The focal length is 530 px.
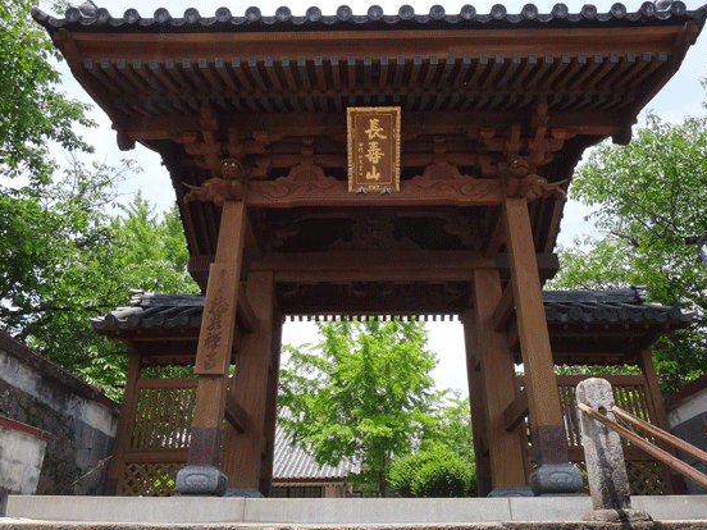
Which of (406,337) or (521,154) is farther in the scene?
(406,337)

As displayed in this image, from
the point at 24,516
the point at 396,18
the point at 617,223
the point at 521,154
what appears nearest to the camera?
the point at 24,516

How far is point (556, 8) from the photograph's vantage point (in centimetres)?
521

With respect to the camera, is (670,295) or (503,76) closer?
(503,76)

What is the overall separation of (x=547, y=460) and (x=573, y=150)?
156 inches

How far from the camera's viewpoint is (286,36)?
5.29 meters

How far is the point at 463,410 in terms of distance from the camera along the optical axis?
1894 centimetres

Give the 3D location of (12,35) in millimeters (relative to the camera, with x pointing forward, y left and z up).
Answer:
(12010, 7653, 5160)

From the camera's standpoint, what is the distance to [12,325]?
15205 mm

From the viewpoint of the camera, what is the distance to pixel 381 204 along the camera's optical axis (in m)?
6.38

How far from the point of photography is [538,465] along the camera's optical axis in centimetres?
504

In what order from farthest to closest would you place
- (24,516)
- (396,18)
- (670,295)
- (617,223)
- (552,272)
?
1. (617,223)
2. (670,295)
3. (552,272)
4. (396,18)
5. (24,516)

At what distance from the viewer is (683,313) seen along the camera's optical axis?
26.9 ft

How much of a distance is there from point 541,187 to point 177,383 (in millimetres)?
6063

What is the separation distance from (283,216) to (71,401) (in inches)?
167

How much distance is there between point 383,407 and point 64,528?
45.5 ft

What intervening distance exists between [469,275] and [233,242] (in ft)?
11.5

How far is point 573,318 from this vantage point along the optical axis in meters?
7.91

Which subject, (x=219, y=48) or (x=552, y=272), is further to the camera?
(x=552, y=272)

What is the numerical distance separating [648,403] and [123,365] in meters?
14.1

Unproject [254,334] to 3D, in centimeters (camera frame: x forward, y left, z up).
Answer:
(711, 131, -92)

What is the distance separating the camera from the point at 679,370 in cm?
1543

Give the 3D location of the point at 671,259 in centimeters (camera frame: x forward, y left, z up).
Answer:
(1747, -1056, 19)
